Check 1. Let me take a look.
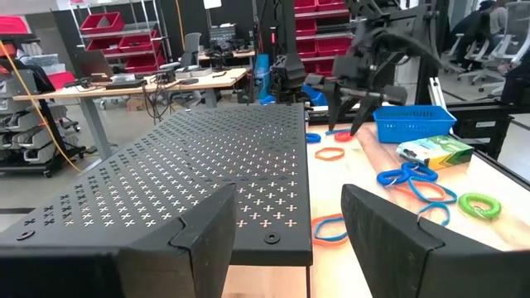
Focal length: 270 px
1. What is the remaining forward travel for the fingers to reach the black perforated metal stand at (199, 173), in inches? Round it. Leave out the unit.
5
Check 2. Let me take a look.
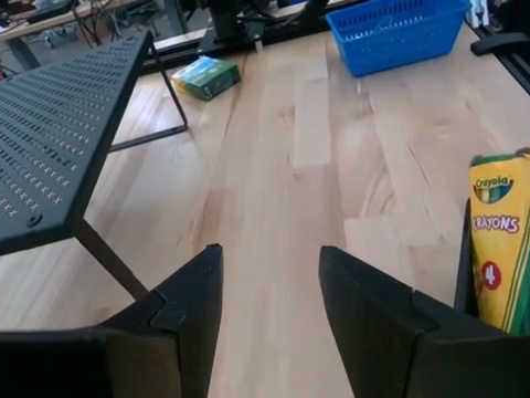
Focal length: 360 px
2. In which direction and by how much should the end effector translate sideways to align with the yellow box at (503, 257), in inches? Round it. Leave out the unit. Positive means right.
5
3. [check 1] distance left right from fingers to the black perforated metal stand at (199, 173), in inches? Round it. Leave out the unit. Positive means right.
-3
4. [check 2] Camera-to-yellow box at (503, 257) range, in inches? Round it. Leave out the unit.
7
